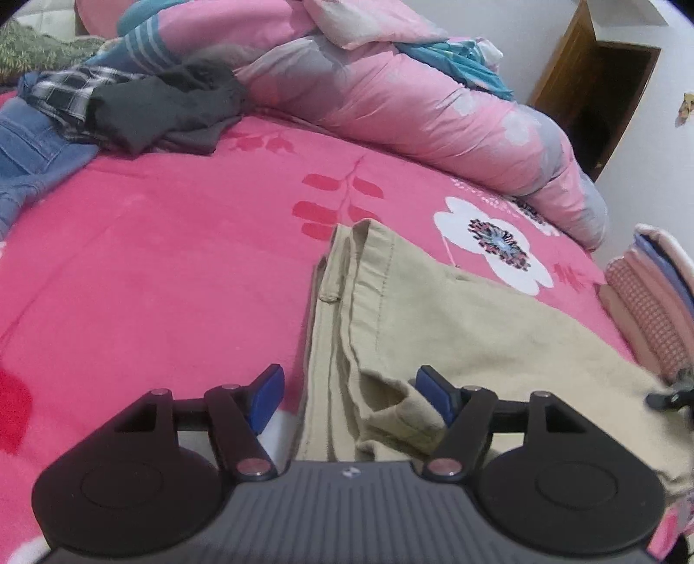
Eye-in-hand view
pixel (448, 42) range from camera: 63 cm
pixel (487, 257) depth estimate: 41 cm
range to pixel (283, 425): 14 cm
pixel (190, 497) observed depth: 5 cm
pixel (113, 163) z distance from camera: 25 cm
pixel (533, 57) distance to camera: 167 cm
